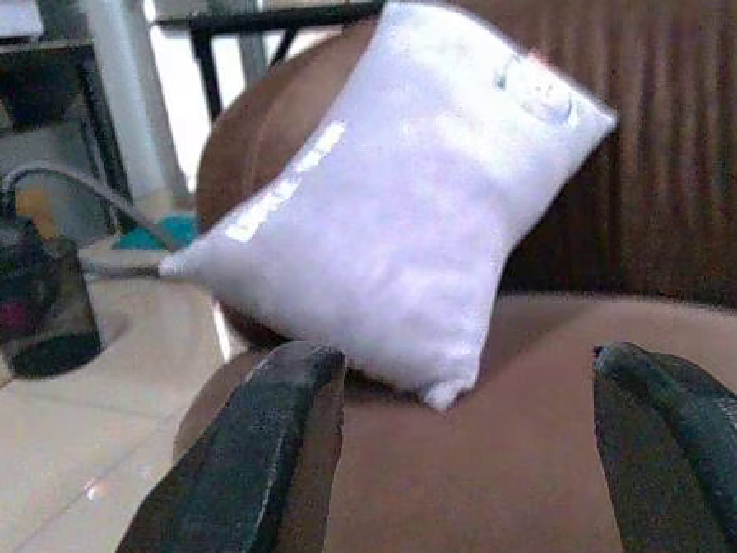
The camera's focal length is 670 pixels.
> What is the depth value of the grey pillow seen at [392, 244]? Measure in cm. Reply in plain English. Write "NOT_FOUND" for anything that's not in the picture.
It's roughly 51.9 cm from the lens.
